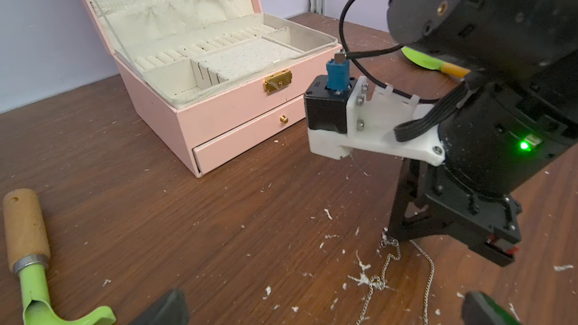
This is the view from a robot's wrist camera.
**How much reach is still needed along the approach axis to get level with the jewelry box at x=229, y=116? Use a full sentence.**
The approach-axis offset between the TCP and the jewelry box at x=229, y=116 is 23 cm.

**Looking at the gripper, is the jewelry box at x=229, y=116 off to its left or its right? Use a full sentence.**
To line up with the jewelry box at x=229, y=116, the gripper must shift left.

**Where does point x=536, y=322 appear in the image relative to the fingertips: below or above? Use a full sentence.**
Point x=536, y=322 appears below the fingertips in the image.

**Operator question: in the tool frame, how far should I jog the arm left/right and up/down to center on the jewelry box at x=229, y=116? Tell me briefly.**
Move 10 cm to the left and 4 cm down.

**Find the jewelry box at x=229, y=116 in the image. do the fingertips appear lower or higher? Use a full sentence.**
In the image, the fingertips appear lower than the jewelry box at x=229, y=116.

